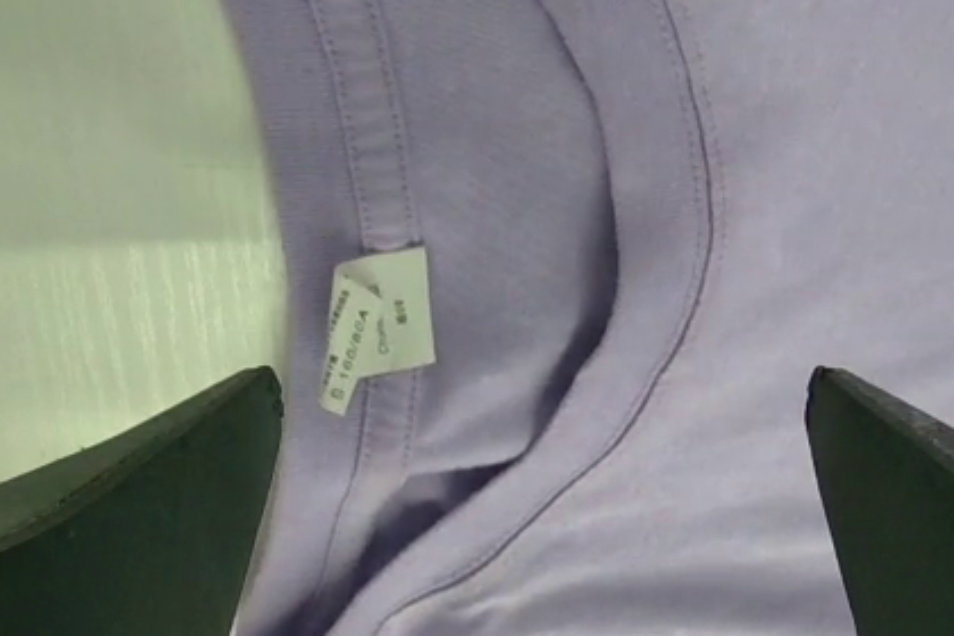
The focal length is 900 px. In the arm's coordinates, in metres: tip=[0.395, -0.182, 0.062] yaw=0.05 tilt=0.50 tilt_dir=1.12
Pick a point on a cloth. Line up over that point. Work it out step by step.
Cloth: pixel (755, 55)
Where the gripper would land: (477, 272)
Gap right in the picture: about 0.059 m
Gap up in the picture: about 0.043 m
Picture right, in the arm's axes = (cos(yaw), sin(yaw)) = (cos(0.05), sin(0.05)) = (0.999, 0.050)
Picture up, in the arm's axes = (-sin(yaw), cos(yaw)) = (-0.050, 0.999)
Move = gap right * picture right + gap up * picture up = 0.059 * (0.999, 0.050) + 0.043 * (-0.050, 0.999) = (0.057, 0.046) m
Target = tip + move = (0.395, -0.182) + (0.057, 0.046) = (0.452, -0.136) m
Length of the move = sqrt(0.057^2 + 0.046^2) = 0.073 m
Lined up before moving (within 0.02 m)? 0.073 >= 0.02, so no
